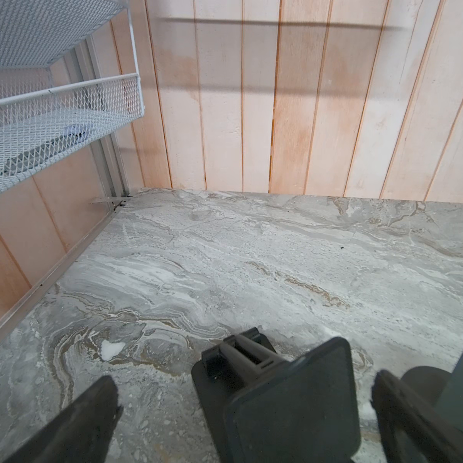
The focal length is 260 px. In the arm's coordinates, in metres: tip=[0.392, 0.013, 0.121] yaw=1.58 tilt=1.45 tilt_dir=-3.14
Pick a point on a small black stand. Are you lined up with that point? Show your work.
Small black stand: at (281, 400)
Going straight down, the gripper lands at: (245, 403)
Gap right in the image ≈ 0.015 m
Gap up in the image ≈ 0.004 m
Image right, in the arm's axes = (cos(yaw), sin(yaw)) = (cos(1.58), sin(1.58)) = (-0.009, 1.000)
Image up, in the arm's axes = (-sin(yaw), cos(yaw)) = (-1.000, -0.009)
Move = gap right × image right + gap up × image up = 0.015 × (-0.009, 1.000) + 0.004 × (-1.000, -0.009) = (-0.004, 0.015) m
Goal = tip + move = (0.392, 0.013) + (-0.004, 0.015) = (0.388, 0.028) m
Length of the move = √((-0.004)² + 0.015²) = 0.016 m
Lined up (within 0.02 m)? 0.016 < 0.02, so yes
